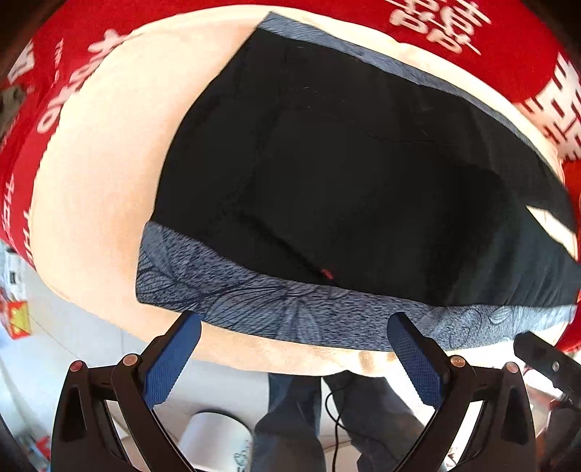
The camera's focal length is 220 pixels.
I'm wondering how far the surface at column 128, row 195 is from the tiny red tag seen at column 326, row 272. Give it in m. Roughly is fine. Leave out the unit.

0.20

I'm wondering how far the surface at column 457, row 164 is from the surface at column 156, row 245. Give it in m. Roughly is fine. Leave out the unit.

0.28

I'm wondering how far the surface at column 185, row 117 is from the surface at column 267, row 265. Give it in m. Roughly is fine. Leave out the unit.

0.14

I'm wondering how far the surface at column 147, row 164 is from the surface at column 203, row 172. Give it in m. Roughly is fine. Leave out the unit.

0.09

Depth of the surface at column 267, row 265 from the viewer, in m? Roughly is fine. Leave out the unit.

0.15

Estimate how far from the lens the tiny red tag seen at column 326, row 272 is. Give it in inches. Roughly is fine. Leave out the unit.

6

